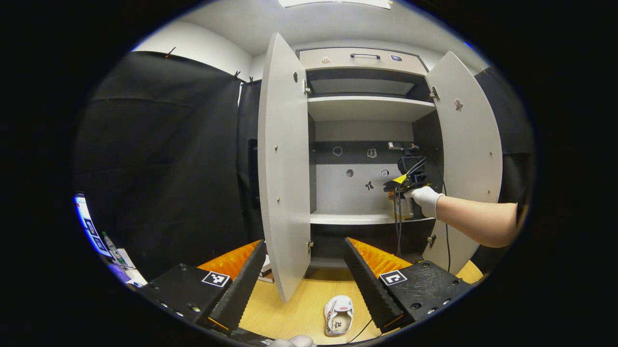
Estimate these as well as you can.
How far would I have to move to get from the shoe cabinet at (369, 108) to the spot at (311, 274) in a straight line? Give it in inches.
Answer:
around 31.4 in
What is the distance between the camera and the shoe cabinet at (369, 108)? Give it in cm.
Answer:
around 48.5 cm
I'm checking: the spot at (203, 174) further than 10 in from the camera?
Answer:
yes
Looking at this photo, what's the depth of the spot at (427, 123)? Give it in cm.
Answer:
around 44.7 cm
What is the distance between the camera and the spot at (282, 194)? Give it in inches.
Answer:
around 11.0 in
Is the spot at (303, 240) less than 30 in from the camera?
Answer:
yes
